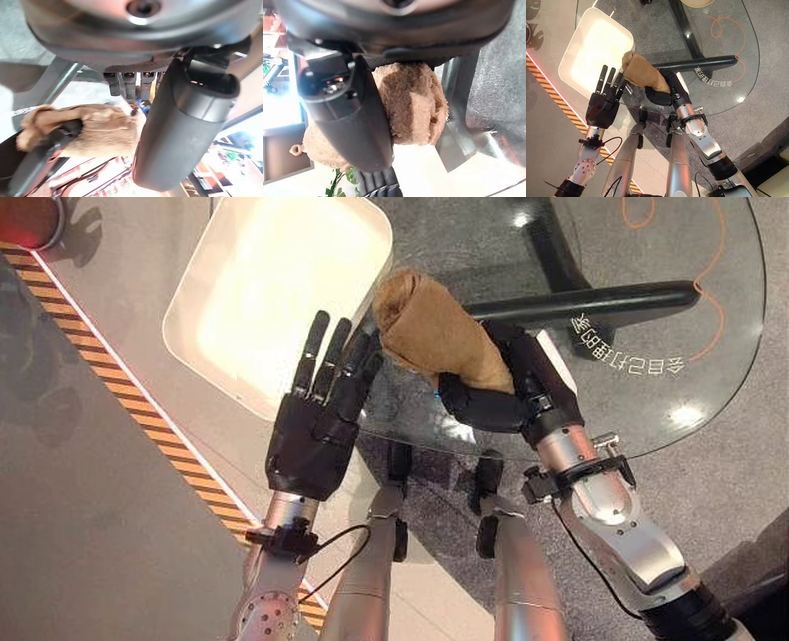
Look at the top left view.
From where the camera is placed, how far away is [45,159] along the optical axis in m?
0.15

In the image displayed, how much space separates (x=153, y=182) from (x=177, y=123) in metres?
0.06

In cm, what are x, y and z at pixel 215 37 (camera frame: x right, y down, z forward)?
(2.9, -2.5, 4.7)

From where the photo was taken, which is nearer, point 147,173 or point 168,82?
point 168,82

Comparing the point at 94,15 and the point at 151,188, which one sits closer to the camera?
the point at 94,15

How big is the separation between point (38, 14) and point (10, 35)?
73.8cm

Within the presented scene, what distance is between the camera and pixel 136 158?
9.4 cm

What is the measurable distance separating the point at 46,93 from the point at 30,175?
380 mm

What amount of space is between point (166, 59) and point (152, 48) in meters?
0.01

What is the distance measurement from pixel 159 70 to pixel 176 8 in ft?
0.15

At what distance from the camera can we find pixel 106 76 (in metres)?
0.13

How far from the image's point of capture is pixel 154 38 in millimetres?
50

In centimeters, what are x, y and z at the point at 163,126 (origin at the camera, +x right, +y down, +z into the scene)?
(1.4, 1.2, 6.7)

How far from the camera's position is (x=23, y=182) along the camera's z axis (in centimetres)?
14.8

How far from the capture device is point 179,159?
0.238 ft

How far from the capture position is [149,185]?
94 mm

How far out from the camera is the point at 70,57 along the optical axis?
0.203 ft

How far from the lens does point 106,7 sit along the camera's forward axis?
0.04 metres

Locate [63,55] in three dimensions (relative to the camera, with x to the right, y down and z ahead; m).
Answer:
(-0.037, -0.024, 0.062)

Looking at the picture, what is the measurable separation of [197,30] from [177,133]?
4.5cm
